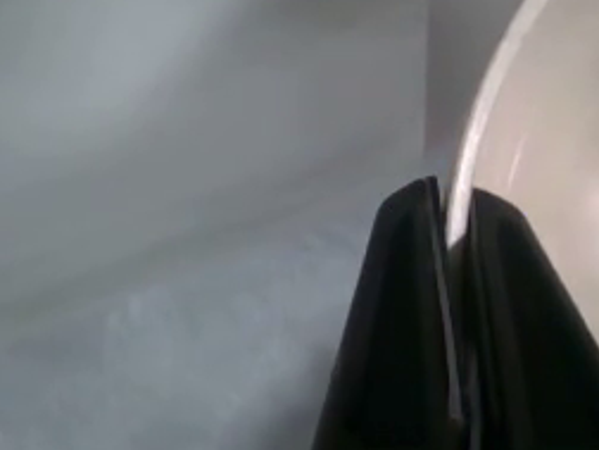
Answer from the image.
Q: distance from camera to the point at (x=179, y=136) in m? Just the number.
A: 0.348
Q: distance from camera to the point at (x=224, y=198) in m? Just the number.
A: 0.463
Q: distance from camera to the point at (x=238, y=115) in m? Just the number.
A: 0.347
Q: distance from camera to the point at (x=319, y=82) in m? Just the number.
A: 0.344
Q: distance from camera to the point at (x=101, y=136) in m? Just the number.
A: 0.320
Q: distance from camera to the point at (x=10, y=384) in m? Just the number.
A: 0.728
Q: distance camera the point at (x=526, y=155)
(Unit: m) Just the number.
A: 0.163
